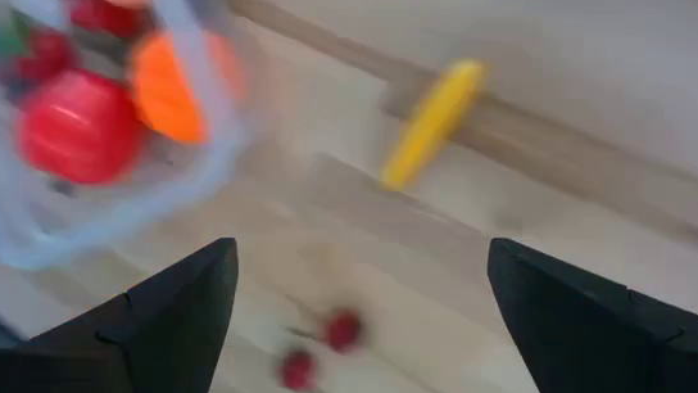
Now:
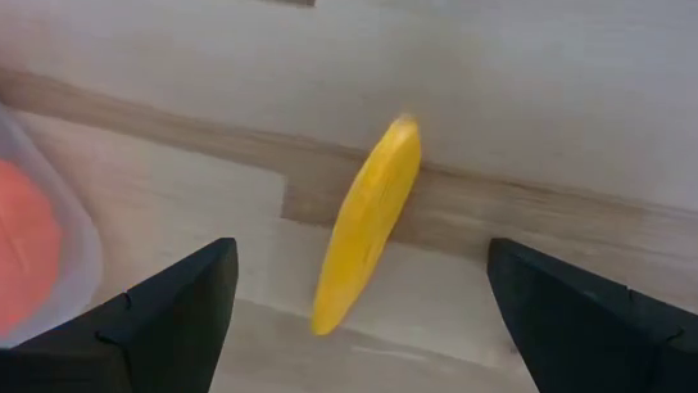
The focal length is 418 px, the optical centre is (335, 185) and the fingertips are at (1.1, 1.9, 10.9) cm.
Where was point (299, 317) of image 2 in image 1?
[372, 179]
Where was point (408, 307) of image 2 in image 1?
[448, 186]
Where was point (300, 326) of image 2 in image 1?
[373, 185]
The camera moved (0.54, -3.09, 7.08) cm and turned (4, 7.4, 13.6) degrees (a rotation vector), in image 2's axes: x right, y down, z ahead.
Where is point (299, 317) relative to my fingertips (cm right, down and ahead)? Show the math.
In image 1: (372, 179)
Lens distortion: small
With the camera's turn undone = (372, 179) rotated by (-4, -7.4, -13.6) degrees = (319, 206)
Parallax in y = 206 − 317 = -111 px
Pixels from centre = 206 − 185 = 21 px
Depth = (focal length × move down − pixels from centre × move ahead) ÷ parallax = (418 × (-3.09) − 21 × 7.08) ÷ (-111) = (-1291.62 − 148.68) ÷ (-111) = -1440.3 ÷ (-111) = 13.0 cm
Right of the camera = (x − centre x) × depth ÷ focal length = (299 − 335) × 13.0 ÷ 418 = -1.1 cm
Down from the camera = (y − centre y) × depth ÷ focal length = (317 − 185) × 13.0 ÷ 418 = 4.1 cm
From the fingertips = (right, down, depth) − fingertips = (-1.1, 4.1, 13.0) − (1.1, 1.9, 10.9) = (-2.2, 2.2, 2.1) cm
Between the fingers? no
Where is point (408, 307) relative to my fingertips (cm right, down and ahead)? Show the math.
In image 1: (448, 186)
Lens distortion: small
With the camera's turn undone = (448, 186) rotated by (-4, -7.4, -13.6) degrees = (393, 195)
Parallax in y = 195 − 307 = -112 px
Pixels from centre = 195 − 185 = 10 px
Depth = (focal length × move down − pixels from centre × move ahead) ÷ parallax = (418 × (-3.09) − 10 × 7.08) ÷ (-112) = (-1291.62 − 70.8) ÷ (-112) = -1362.42 ÷ (-112) = 12.2 cm
Right of the camera = (x − centre x) × depth ÷ focal length = (408 − 335) × 12.2 ÷ 418 = 2.1 cm
Down from the camera = (y − centre y) × depth ÷ focal length = (307 − 185) × 12.2 ÷ 418 = 3.6 cm
From the fingertips = (right, down, depth) − fingertips = (2.1, 3.6, 12.2) − (1.1, 1.9, 10.9) = (1.0, 1.7, 1.3) cm
Between the fingers? no
